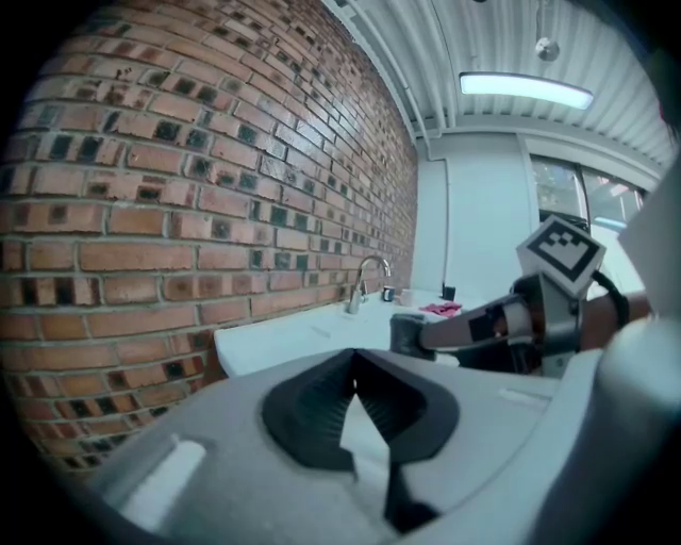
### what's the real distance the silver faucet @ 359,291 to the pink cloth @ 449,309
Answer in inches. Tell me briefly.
Roughly 21.1 inches in a straight line.

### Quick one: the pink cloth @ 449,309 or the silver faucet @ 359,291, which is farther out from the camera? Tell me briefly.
That would be the pink cloth.

